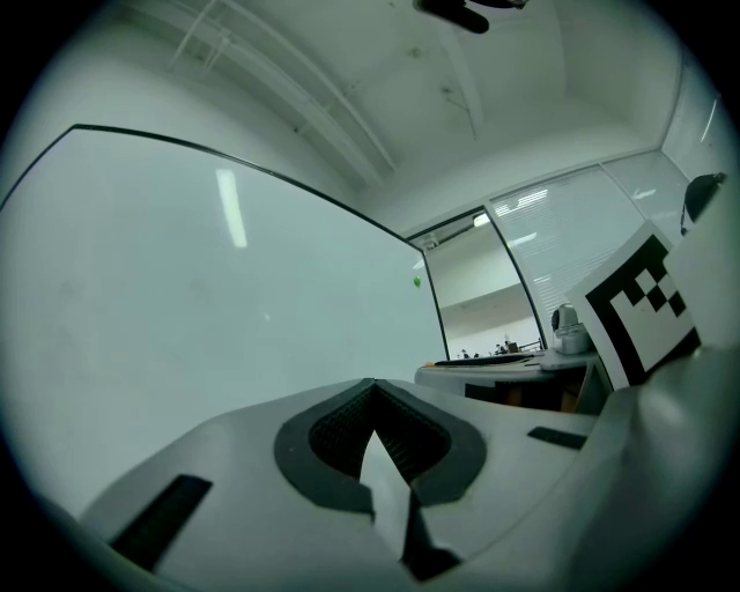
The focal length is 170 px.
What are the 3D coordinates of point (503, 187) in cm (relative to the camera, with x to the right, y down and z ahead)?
(113.5, -91.7, 115.0)

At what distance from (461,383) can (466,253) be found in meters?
3.463

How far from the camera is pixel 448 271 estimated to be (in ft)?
10.311

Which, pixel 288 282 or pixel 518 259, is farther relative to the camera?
pixel 518 259

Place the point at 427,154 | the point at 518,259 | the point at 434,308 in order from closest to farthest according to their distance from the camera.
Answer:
the point at 434,308 < the point at 518,259 < the point at 427,154

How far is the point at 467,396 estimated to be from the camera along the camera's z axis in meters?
0.096

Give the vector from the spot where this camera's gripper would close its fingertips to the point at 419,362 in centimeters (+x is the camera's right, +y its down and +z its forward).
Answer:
(10.9, 11.5, 29.6)

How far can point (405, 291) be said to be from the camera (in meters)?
0.476

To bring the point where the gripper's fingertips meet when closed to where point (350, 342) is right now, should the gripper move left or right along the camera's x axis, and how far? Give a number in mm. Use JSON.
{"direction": "left", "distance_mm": 45}

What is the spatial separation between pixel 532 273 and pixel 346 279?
129.0 cm

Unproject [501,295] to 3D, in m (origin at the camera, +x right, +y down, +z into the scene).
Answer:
(2.225, 0.021, 2.595)

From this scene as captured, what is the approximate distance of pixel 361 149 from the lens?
1725mm

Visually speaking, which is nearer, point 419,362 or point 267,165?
point 419,362

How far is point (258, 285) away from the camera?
0.230 meters

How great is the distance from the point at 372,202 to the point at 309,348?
6.841 ft

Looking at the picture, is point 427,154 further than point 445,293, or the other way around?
point 445,293

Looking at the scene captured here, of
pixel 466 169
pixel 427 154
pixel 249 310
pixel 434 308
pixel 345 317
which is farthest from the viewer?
pixel 427 154

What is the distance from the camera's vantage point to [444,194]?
1.459 m

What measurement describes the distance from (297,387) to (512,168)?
2.087 meters

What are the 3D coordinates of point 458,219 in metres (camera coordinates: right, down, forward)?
(0.772, -0.669, 1.388)

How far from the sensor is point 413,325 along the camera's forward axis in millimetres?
445

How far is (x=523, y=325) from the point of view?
2283 millimetres

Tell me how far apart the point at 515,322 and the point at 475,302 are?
0.749m

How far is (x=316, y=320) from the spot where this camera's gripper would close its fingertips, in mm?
190

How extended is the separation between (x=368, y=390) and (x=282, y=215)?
1.109 ft

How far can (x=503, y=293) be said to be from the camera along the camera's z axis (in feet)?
8.451

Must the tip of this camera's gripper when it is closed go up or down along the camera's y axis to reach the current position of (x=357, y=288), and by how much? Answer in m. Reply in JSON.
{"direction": "up", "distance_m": 0.065}
